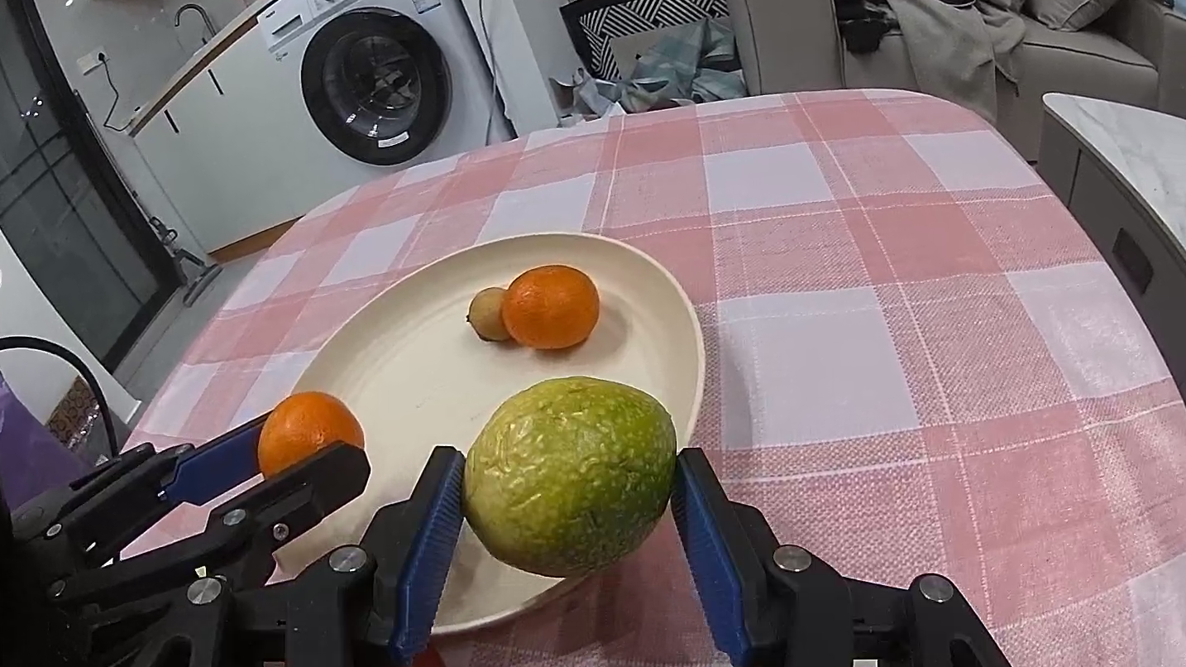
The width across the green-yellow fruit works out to 4.5 cm.
